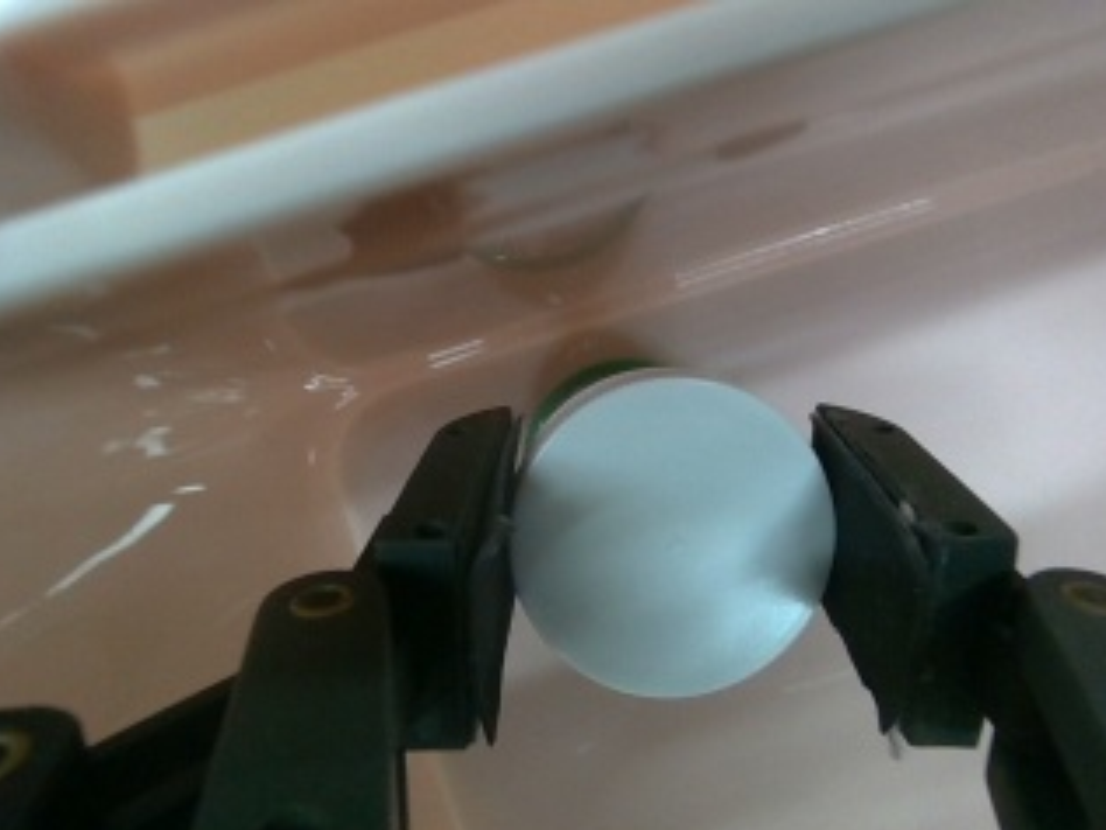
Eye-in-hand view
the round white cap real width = 4 cm.
